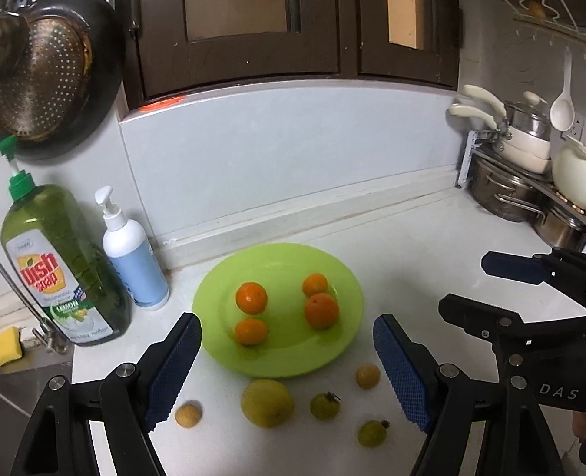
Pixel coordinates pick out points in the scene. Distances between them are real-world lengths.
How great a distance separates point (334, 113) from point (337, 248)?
22.4cm

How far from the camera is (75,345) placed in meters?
0.279

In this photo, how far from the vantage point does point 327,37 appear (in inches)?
14.75

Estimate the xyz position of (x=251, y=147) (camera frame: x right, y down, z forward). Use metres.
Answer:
(-0.060, -0.134, 0.374)

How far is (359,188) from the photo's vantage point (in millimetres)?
501

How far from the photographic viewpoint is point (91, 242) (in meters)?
0.262

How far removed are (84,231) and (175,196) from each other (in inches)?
5.80

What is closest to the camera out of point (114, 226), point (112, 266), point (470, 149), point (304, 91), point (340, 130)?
point (114, 226)

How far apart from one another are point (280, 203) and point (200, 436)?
1.198ft

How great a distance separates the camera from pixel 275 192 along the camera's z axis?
43.5cm

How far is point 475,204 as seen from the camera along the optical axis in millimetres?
560

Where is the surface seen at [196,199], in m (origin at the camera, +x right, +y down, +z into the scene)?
(-0.145, -0.059, 0.381)

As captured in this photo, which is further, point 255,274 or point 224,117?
point 255,274

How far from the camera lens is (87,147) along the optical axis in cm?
26.0

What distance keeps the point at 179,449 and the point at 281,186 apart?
0.400 meters

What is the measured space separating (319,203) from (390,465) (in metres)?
0.413

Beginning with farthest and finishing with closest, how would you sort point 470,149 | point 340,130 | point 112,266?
point 470,149
point 340,130
point 112,266

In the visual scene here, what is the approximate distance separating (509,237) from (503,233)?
0.017 meters

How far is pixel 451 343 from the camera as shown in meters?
0.281

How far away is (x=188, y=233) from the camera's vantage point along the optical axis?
1.330 feet

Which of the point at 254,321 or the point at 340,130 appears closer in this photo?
the point at 254,321

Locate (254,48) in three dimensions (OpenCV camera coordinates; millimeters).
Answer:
(-60, -303, 346)

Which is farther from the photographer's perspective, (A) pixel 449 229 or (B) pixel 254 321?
(A) pixel 449 229
